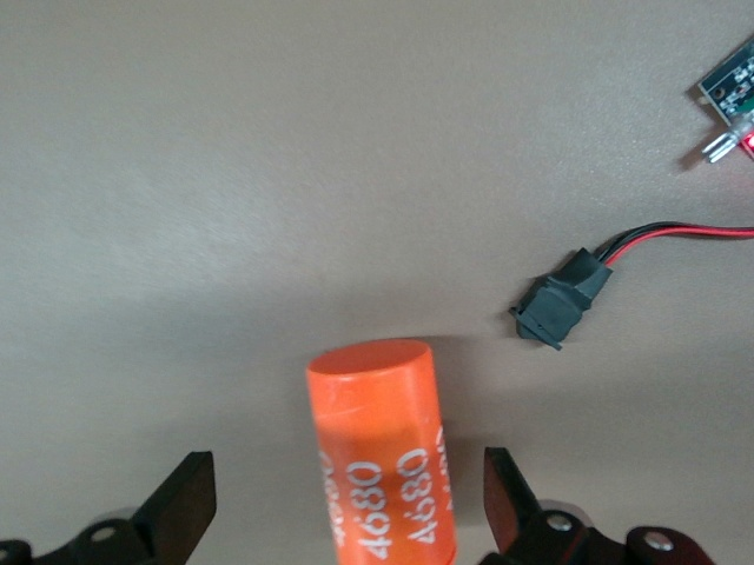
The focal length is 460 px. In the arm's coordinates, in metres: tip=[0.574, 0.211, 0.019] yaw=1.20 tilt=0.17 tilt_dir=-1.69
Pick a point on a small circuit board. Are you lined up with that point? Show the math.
Small circuit board: pixel (726, 87)
Spot straight below the gripper: (352, 460)
Error right in the picture ≈ 0.128 m
Error up in the picture ≈ 0.128 m
Picture right, in the arm's axes = (cos(yaw), sin(yaw)) = (cos(1.20), sin(1.20)) = (0.362, 0.932)
Picture up, in the arm's axes = (-sin(yaw), cos(yaw)) = (-0.932, 0.362)
Move = error right × picture right + error up × picture up = 0.128 × (0.362, 0.932) + 0.128 × (-0.932, 0.362) = (-0.073, 0.166) m
New position = tip + move = (0.574, 0.211) + (-0.073, 0.166) = (0.501, 0.377) m
Length of the move = √((-0.073)² + 0.166²) = 0.181 m
Lined up (within 0.02 m)? 0.181 ≥ 0.02, so no
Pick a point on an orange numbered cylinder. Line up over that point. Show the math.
Orange numbered cylinder: pixel (372, 391)
Spot straight below the gripper: (352, 460)
Error right in the picture ≈ 0.010 m
Error up in the picture ≈ 0.029 m
Picture right, in the arm's axes = (cos(yaw), sin(yaw)) = (cos(1.20), sin(1.20)) = (0.362, 0.932)
Picture up, in the arm's axes = (-sin(yaw), cos(yaw)) = (-0.932, 0.362)
Move = error right × picture right + error up × picture up = 0.010 × (0.362, 0.932) + 0.029 × (-0.932, 0.362) = (-0.023, 0.020) m
New position = tip + move = (0.574, 0.211) + (-0.023, 0.020) = (0.551, 0.231) m
Length of the move = √((-0.023)² + 0.020²) = 0.030 m
Already lined up (within 0.02 m)? 0.030 ≥ 0.02, so no
